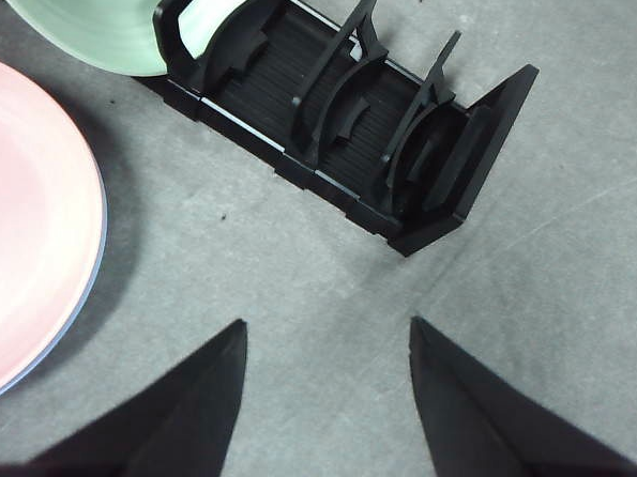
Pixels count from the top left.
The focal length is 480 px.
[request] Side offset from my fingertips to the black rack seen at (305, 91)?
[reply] 0.012 meters to the left.
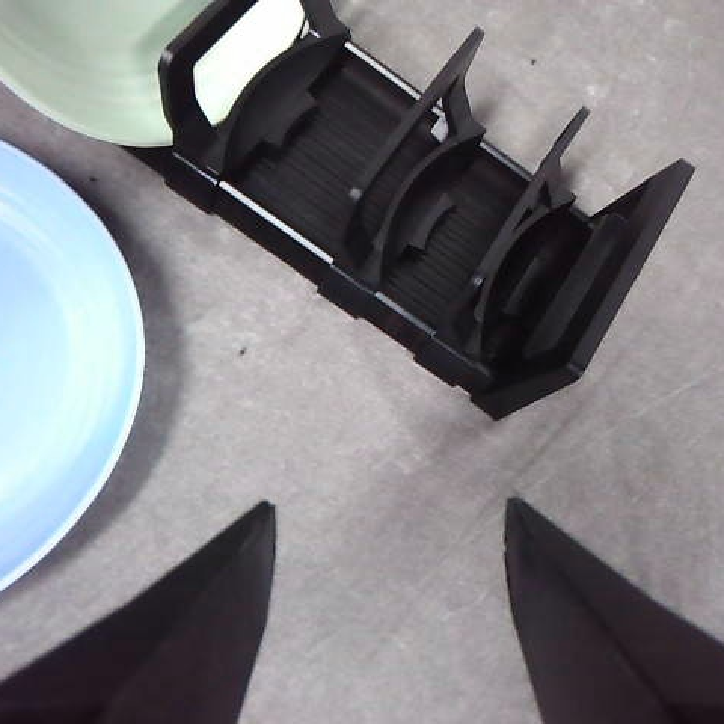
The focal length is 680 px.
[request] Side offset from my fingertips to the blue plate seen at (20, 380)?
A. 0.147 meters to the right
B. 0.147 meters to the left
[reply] B
